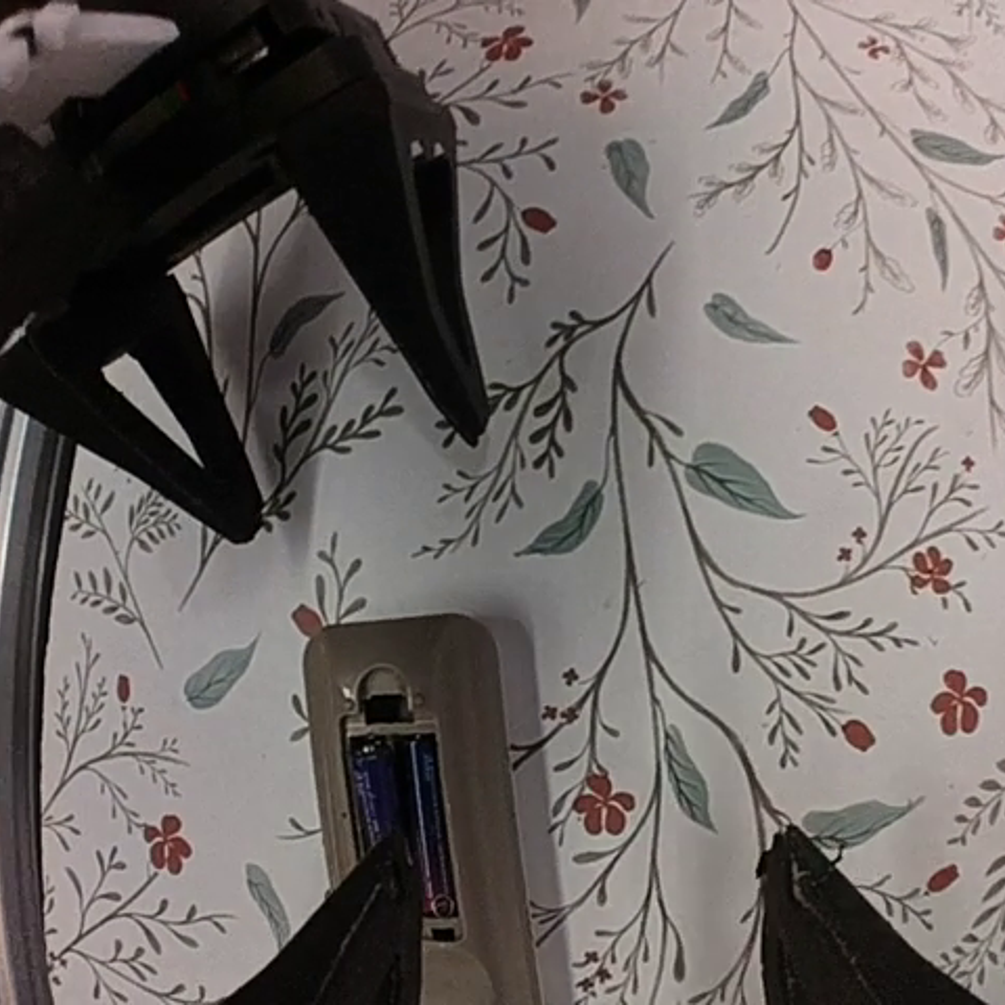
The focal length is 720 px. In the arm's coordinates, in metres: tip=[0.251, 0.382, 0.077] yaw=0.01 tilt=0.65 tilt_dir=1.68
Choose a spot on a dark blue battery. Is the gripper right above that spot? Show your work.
Dark blue battery: pixel (423, 758)
Going straight down, the gripper lands at: (611, 772)
Error right in the image ≈ -0.041 m
Error up in the image ≈ 0.007 m
Image right, in the arm's axes = (cos(yaw), sin(yaw)) = (cos(0.01), sin(0.01)) = (1.000, 0.010)
Image up, in the arm's axes = (-sin(yaw), cos(yaw)) = (-0.010, 1.000)
Move = error right · image right + error up · image up = -0.041 · (1.000, 0.010) + 0.007 · (-0.010, 1.000) = (-0.041, 0.007) m
Target = tip + move = (0.251, 0.382) + (-0.041, 0.007) = (0.210, 0.389) m
Distance to move = √((-0.041)² + 0.007²) = 0.042 m
Lined up (within 0.02 m)? 0.042 ≥ 0.02, so no
